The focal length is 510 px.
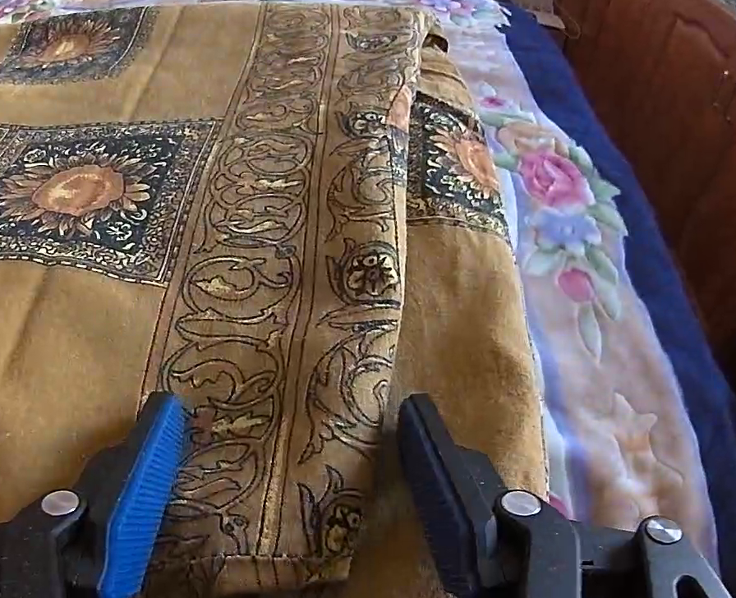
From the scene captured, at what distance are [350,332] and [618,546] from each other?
0.08m

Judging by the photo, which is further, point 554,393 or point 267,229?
point 554,393

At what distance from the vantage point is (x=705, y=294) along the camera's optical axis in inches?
41.25

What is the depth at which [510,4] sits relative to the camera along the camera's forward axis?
1.19 m

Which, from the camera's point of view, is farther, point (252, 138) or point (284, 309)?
point (252, 138)

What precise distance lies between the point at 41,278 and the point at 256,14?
0.667 ft

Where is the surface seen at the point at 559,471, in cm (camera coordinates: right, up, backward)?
(17.2, -15.0, -40.9)

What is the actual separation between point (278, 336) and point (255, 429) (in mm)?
27

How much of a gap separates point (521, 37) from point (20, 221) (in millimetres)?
1146

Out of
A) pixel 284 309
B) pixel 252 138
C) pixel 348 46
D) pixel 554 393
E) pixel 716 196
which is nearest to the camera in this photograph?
pixel 284 309

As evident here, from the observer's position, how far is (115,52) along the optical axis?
233mm

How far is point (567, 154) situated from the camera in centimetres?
70.9

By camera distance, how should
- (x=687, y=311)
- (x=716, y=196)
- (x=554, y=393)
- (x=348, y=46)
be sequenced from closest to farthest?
1. (x=348, y=46)
2. (x=554, y=393)
3. (x=687, y=311)
4. (x=716, y=196)

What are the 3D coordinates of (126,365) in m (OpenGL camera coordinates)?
(-0.064, -0.019, -0.126)

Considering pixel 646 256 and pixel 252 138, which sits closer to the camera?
pixel 252 138

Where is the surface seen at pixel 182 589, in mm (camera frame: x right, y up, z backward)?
(-37, -63, -91)

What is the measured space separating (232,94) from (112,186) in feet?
0.24

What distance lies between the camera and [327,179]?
17.2 cm

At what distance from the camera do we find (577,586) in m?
0.06

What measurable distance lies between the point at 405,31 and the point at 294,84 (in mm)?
77

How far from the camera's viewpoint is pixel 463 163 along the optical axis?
7.45 inches

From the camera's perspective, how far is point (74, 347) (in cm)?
12.6

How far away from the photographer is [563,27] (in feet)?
5.42
